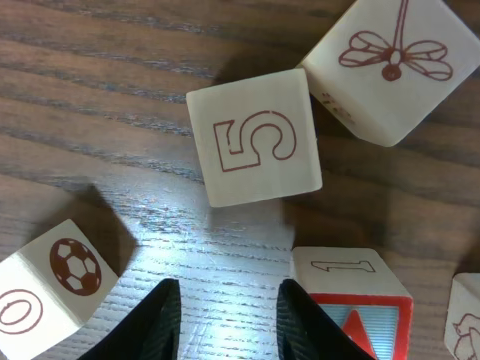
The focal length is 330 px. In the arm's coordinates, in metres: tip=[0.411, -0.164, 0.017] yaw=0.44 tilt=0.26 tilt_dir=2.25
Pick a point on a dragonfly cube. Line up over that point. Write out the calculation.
Dragonfly cube: pixel (395, 61)
Where the gripper would land: (226, 258)
Offset right in the picture ~ 0.039 m
Offset up in the picture ~ 0.064 m
Picture right, in the arm's axes = (cos(yaw), sin(yaw)) = (cos(0.44), sin(0.44)) = (0.905, 0.426)
Picture up, in the arm's axes = (-sin(yaw), cos(yaw)) = (-0.426, 0.905)
Move = offset right * picture right + offset up * picture up = 0.039 * (0.905, 0.426) + 0.064 * (-0.426, 0.905) = (0.008, 0.075) m
Target = tip + move = (0.411, -0.164) + (0.008, 0.075) = (0.419, -0.089) m
Length of the move = sqrt(0.008**2 + 0.075**2) = 0.075 m
Lined up to begin with (within 0.02 m)? 0.075 >= 0.02, so no
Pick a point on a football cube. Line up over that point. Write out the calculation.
Football cube: pixel (38, 290)
Where the gripper would land: (226, 258)
Offset right in the picture ~ -0.054 m
Offset up in the picture ~ 0.001 m
Picture right, in the arm's axes = (cos(yaw), sin(yaw)) = (cos(0.44), sin(0.44)) = (0.905, 0.426)
Picture up, in the arm's axes = (-sin(yaw), cos(yaw)) = (-0.426, 0.905)
Move = offset right * picture right + offset up * picture up = -0.054 * (0.905, 0.426) + 0.001 * (-0.426, 0.905) = (-0.049, -0.022) m
Target = tip + move = (0.411, -0.164) + (-0.049, -0.022) = (0.362, -0.186) m
Length of the move = sqrt((-0.049)**2 + (-0.022)**2) = 0.054 m
Lined up to begin with (within 0.02 m)? 0.054 >= 0.02, so no
